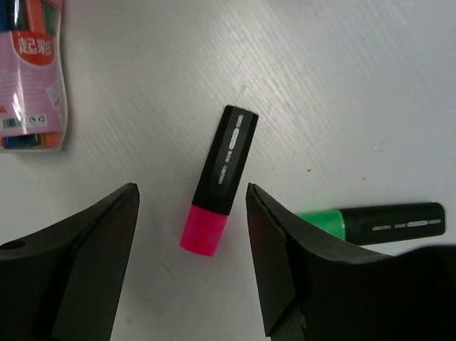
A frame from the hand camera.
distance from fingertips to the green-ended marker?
141 mm
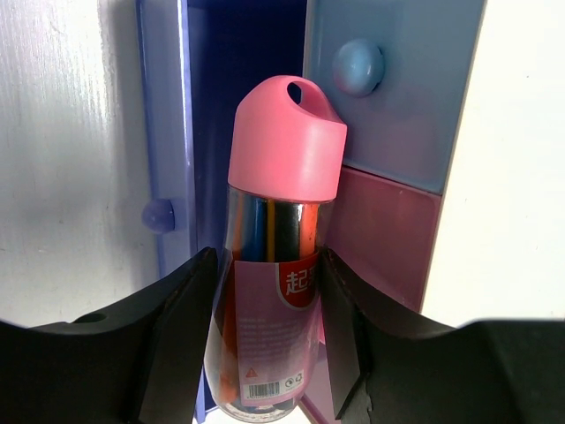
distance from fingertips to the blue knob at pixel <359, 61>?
83 mm
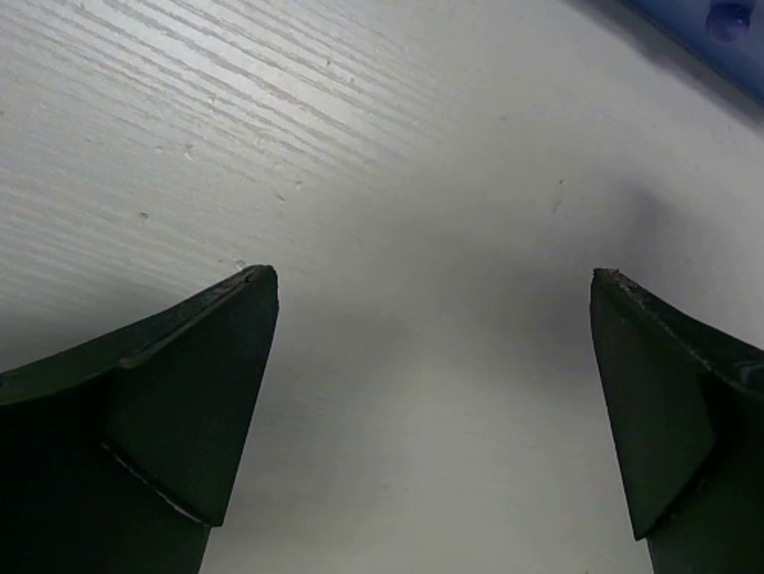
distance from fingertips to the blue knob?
211 mm
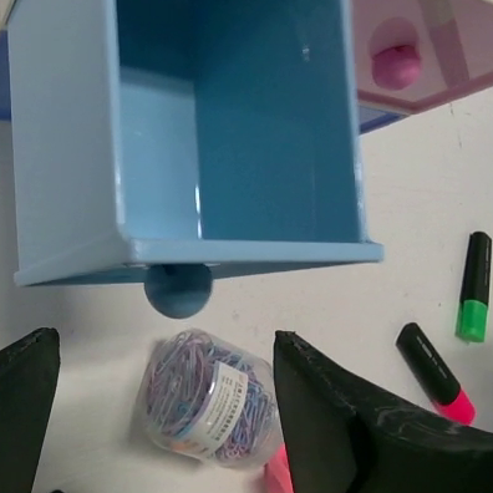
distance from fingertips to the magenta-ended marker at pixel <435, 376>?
324 mm
